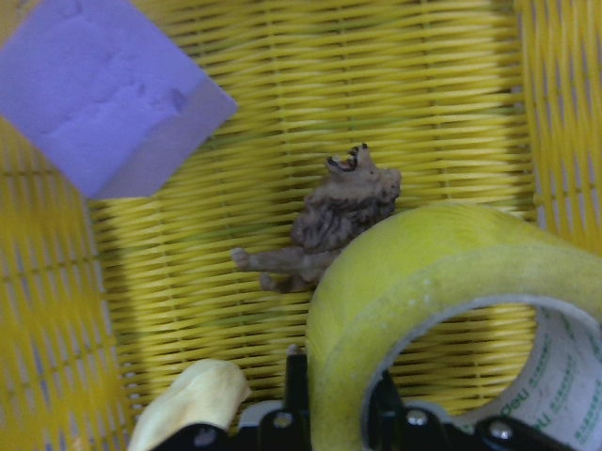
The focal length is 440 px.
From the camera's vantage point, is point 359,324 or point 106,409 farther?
point 106,409

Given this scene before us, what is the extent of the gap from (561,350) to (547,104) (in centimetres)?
10.9

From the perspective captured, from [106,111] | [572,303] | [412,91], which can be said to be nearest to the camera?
[572,303]

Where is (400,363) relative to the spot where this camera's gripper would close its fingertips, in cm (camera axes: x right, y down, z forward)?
(3.9, 1.3, 6.5)

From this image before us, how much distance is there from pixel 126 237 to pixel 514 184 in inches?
7.82

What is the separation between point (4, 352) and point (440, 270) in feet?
0.58

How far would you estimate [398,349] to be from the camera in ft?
0.42

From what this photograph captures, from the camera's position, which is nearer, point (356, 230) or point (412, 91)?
point (356, 230)

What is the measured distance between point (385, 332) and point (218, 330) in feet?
0.40

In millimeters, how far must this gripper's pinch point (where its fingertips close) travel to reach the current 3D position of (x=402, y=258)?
58

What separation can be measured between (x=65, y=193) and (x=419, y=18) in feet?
0.64

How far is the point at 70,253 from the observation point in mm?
219

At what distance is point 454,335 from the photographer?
0.22 metres

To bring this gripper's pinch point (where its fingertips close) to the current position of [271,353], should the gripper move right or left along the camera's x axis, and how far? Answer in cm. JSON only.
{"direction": "left", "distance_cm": 2.8}

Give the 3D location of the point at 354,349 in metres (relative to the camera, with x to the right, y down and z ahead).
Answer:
(0.015, 0.036, 0.129)

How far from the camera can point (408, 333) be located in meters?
0.13

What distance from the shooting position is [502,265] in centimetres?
12.3

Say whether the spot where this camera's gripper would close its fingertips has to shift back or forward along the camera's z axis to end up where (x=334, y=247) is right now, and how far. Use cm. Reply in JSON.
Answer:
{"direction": "forward", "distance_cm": 3.1}

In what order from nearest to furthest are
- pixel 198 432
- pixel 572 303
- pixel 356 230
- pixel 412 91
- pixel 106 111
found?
1. pixel 198 432
2. pixel 572 303
3. pixel 106 111
4. pixel 356 230
5. pixel 412 91

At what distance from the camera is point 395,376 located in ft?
0.74

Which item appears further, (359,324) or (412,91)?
(412,91)

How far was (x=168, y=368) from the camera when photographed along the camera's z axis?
0.759 feet

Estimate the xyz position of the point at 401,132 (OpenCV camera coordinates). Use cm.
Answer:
(4.9, -4.6, 21.5)

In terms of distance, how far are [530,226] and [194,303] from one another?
162mm

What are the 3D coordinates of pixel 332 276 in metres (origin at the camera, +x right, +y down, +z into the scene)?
(0.011, 0.018, 0.161)

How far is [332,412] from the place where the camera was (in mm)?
133

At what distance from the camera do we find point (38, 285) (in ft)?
0.66
